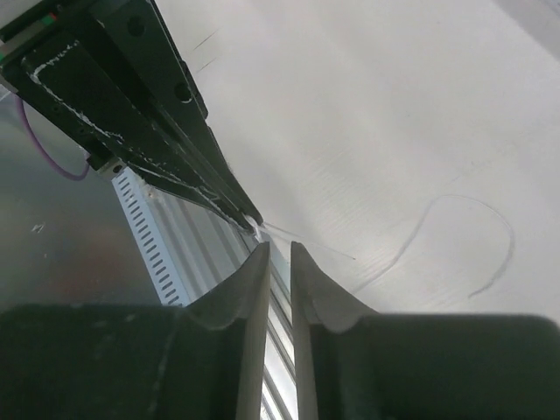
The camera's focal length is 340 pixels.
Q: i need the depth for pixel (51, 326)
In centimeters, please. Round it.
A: ~3 centimeters.
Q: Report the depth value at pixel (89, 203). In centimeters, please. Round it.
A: ~51 centimeters.
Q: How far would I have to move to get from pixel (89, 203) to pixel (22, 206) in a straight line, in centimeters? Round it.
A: ~14 centimeters.
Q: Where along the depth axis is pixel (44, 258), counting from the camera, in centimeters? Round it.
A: ~51 centimeters.
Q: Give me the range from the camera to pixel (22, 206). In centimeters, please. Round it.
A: ~56 centimeters.
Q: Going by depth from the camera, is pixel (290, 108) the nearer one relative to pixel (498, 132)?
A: No.
